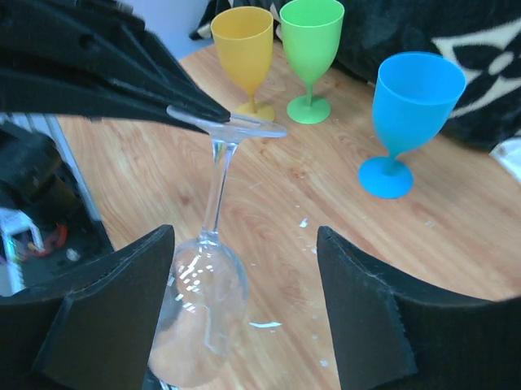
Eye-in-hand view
**If we keep only the pixel columns to the right of the blue goblet located at [420, 85]'s center, is the green cup's center kept?**
no

**If this photo were flipped left-to-right, on which side would the blue goblet located at [420, 85] appear, right or left?**
left

